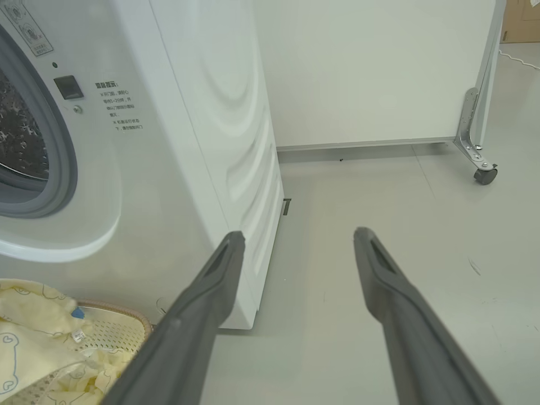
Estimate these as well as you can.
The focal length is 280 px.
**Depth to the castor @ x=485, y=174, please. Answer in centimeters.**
73.9 cm

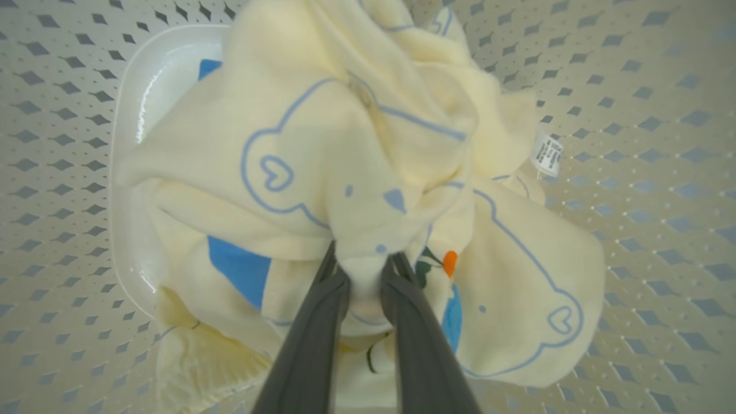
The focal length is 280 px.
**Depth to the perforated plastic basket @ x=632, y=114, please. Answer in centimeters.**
19.1 cm

